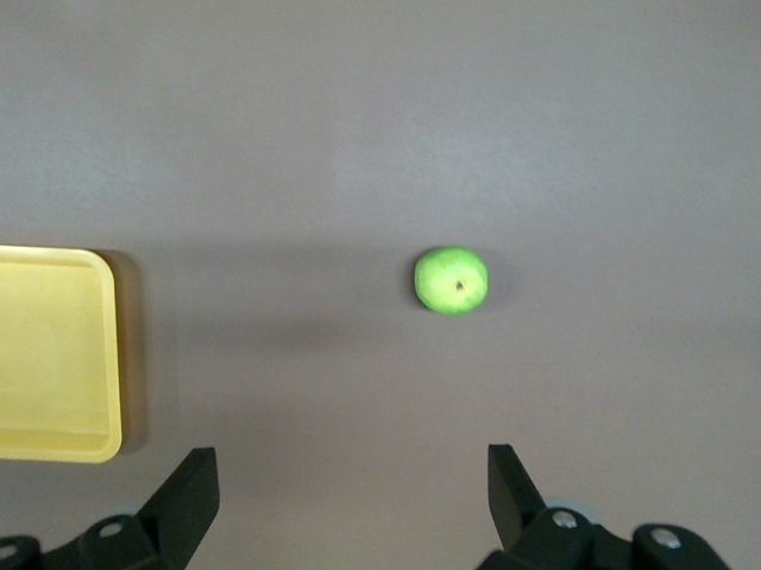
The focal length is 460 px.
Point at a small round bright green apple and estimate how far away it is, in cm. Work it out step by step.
Location: (450, 273)
Edges: (415, 280), (486, 280)
Apparent size = 486 - 415 = 71 px
Actual size ~ 7.5 cm
Depth = focal length * actual size / apparent size = 460 * 7.5 / 71 = 48.6 cm
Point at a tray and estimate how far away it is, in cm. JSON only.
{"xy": [60, 367], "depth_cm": 56.9}
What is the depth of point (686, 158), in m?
0.509
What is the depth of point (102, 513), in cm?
61.1
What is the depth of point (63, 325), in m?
0.559
